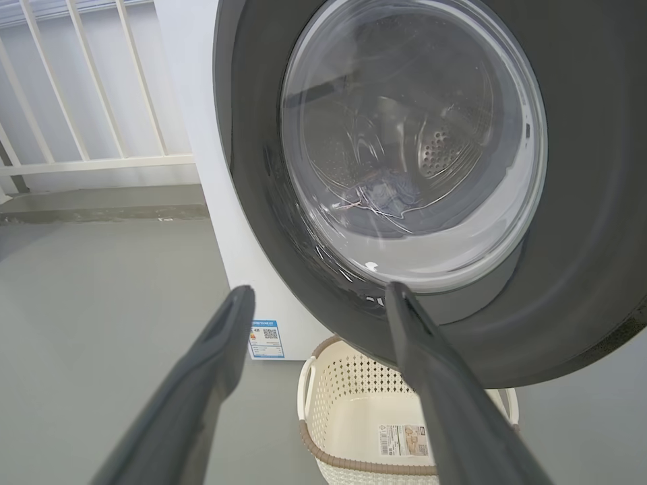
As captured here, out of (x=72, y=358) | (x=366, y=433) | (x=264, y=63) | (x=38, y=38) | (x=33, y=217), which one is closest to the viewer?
(x=264, y=63)

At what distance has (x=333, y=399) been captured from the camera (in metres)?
0.56

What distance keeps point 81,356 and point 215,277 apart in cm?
34.9

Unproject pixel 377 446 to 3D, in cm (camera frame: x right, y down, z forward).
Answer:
(8.4, 31.6, 50.8)

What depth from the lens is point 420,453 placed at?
1.615 ft

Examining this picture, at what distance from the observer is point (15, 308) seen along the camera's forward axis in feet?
2.96

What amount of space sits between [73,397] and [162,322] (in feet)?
0.74

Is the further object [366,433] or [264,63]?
[366,433]

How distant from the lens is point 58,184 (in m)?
1.33

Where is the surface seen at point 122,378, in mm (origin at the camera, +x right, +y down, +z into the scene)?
(-407, 278, 668)

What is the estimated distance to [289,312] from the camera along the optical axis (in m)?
0.58

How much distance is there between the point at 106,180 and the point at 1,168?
391 millimetres

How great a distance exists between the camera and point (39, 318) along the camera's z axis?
85.5cm

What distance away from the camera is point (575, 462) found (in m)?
0.46

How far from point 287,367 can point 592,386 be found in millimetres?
555

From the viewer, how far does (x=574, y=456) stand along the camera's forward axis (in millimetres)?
462

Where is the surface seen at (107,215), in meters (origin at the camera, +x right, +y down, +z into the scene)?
(-0.855, -0.107, 1.295)

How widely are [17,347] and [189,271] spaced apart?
430mm

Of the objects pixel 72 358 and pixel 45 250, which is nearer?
pixel 72 358

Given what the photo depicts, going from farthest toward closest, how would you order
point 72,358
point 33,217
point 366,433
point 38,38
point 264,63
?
1. point 33,217
2. point 38,38
3. point 72,358
4. point 366,433
5. point 264,63

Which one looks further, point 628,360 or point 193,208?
point 193,208

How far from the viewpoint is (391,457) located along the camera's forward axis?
1.612 ft

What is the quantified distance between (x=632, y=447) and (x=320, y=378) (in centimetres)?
47.9
